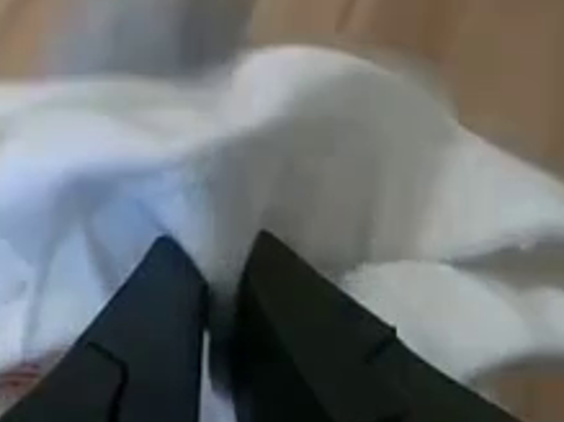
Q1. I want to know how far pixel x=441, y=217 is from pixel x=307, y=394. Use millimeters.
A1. 70

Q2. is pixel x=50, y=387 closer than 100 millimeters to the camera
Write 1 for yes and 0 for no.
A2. 1

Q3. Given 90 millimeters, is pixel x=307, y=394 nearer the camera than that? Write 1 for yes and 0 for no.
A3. 1

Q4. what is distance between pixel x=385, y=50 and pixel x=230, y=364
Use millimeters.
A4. 296

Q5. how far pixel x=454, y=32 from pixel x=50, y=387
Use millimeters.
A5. 339

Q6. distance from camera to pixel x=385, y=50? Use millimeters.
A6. 370

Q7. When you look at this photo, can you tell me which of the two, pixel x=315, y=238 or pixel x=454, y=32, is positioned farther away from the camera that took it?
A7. pixel x=454, y=32

